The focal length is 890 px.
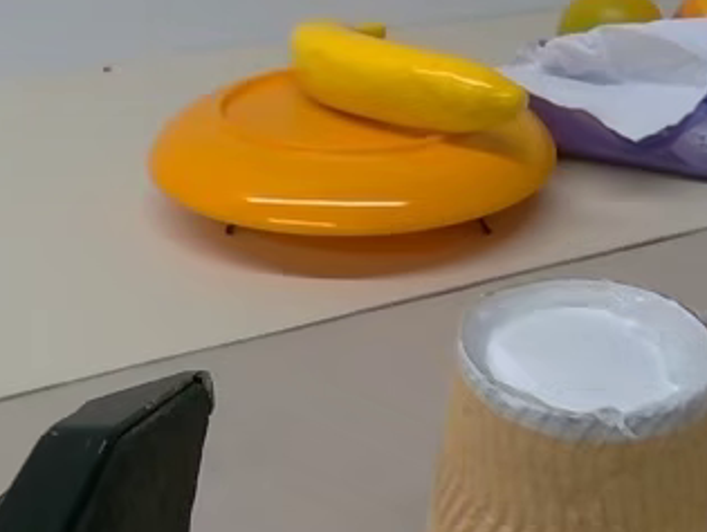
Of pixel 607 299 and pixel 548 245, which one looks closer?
pixel 607 299

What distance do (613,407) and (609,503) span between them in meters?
0.019

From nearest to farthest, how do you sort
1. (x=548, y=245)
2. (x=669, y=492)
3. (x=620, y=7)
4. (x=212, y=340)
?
(x=669, y=492) → (x=212, y=340) → (x=548, y=245) → (x=620, y=7)

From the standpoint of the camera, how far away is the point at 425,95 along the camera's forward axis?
1.210 ft

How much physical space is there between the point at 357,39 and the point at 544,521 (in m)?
0.282

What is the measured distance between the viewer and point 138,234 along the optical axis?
40.6 cm

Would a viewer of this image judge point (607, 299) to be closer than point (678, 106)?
Yes

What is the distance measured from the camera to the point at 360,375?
0.982 feet

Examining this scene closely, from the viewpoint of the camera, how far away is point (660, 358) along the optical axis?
16.0 cm

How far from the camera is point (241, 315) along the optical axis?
33.9 cm

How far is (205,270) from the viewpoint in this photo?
0.372m

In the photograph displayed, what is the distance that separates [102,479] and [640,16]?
1.759 ft

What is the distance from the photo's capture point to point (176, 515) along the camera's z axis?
0.088 m

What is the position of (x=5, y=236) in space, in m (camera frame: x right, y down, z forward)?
(-0.154, -0.012, 0.408)

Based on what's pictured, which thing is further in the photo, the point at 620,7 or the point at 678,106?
the point at 620,7

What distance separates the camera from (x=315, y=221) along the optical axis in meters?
0.350

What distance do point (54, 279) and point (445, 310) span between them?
160 millimetres

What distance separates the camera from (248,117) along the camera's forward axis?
16.06 inches

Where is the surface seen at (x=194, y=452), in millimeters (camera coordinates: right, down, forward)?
(-17, 20, 94)

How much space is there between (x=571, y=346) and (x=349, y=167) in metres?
0.211

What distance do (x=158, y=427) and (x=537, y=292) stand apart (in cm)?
11.4

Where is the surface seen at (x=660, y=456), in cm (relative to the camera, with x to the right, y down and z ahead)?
(5.5, 3.4, 15.3)

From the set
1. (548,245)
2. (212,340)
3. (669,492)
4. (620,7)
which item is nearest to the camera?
(669,492)
